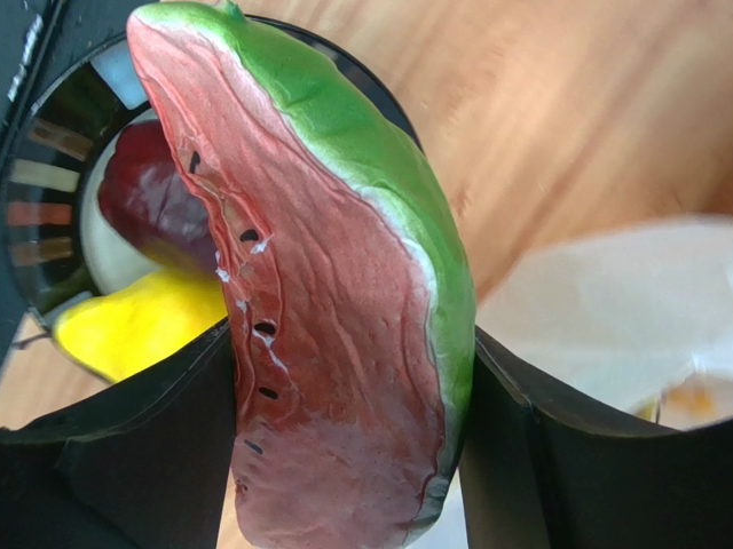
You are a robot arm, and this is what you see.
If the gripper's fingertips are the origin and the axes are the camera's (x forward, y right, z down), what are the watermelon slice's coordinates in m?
(-0.048, 0.001, -0.007)

